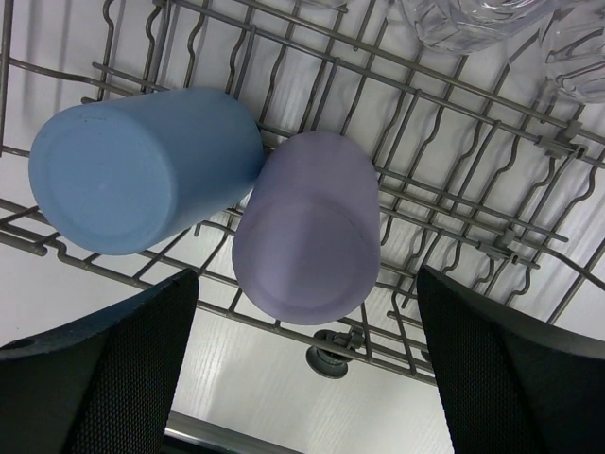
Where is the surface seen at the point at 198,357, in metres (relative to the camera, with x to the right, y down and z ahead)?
(-0.101, 0.120, 0.342)

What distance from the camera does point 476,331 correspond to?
9.6cm

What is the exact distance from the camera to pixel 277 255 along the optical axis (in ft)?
0.486

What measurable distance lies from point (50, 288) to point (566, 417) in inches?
15.10

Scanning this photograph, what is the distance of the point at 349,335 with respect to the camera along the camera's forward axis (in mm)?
234

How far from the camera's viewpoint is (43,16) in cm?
25.2

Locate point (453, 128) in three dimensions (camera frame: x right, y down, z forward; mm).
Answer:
(102, -70, 259)

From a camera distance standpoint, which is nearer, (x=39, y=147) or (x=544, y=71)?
(x=39, y=147)

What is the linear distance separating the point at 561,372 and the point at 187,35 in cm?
27.3

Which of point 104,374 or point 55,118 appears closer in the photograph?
point 104,374

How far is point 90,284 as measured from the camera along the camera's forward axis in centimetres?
32.5

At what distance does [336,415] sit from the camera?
0.353 metres

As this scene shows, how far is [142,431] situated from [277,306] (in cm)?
6.9

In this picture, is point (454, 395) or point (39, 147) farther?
point (39, 147)

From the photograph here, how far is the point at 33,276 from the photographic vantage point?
32.6 cm

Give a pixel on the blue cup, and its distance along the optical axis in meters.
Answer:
(142, 171), 0.140 meters

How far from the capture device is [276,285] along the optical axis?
0.501ft

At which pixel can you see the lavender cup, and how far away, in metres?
(306, 235), 0.145 metres

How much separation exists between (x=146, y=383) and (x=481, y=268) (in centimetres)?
26.2
